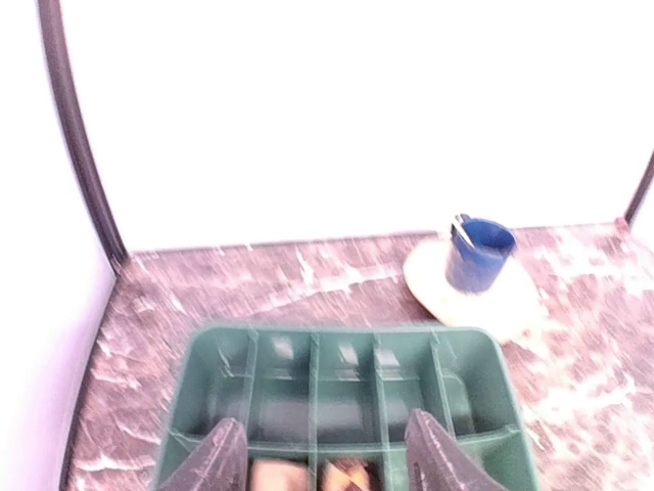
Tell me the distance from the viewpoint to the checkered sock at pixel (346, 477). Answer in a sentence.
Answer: The checkered sock at pixel (346, 477) has a depth from the camera of 25.5 centimetres.
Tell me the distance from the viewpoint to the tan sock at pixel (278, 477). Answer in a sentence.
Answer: The tan sock at pixel (278, 477) has a depth from the camera of 25.1 centimetres.
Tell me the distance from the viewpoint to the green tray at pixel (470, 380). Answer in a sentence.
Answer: The green tray at pixel (470, 380) has a depth from the camera of 35.8 centimetres.
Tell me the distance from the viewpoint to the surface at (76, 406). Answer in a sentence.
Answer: The surface at (76, 406) has a depth from the camera of 32.8 centimetres.
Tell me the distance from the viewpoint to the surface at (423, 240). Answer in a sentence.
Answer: The surface at (423, 240) has a depth from the camera of 60.3 centimetres.
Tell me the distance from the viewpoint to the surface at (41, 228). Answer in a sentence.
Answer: The surface at (41, 228) has a depth from the camera of 34.2 centimetres.
